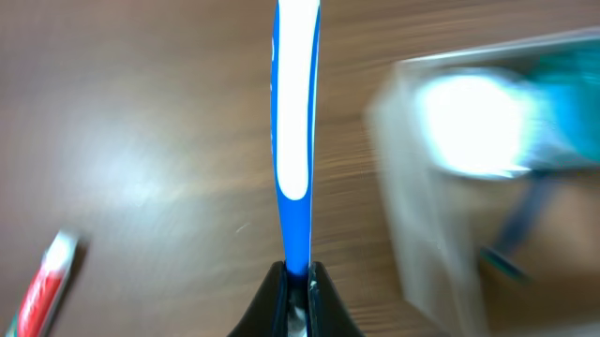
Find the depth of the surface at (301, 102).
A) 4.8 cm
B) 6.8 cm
B)
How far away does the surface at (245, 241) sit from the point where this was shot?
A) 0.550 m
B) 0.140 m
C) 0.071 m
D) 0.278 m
D)
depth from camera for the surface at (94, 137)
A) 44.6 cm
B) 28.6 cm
B)
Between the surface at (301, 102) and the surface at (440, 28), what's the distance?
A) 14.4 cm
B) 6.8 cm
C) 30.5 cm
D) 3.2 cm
C)
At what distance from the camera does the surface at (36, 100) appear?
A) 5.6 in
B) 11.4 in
B)
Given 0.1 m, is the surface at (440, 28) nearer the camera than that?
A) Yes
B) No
B)
